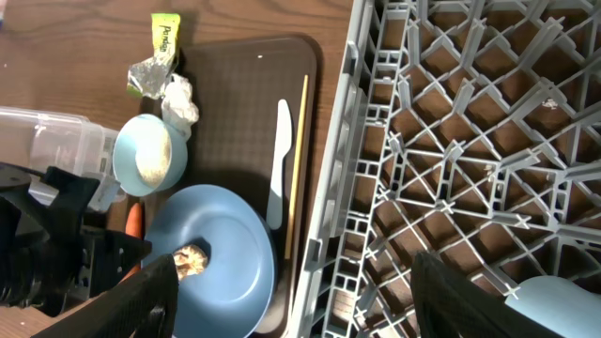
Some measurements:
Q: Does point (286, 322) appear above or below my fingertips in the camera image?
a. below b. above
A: a
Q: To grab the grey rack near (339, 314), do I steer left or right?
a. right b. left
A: a
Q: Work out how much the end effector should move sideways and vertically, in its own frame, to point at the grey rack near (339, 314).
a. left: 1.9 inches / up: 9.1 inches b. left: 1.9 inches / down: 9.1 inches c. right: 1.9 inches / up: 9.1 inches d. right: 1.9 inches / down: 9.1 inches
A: d
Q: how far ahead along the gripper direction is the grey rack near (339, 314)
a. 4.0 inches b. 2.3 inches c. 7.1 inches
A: c
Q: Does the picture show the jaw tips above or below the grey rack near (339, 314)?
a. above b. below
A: a
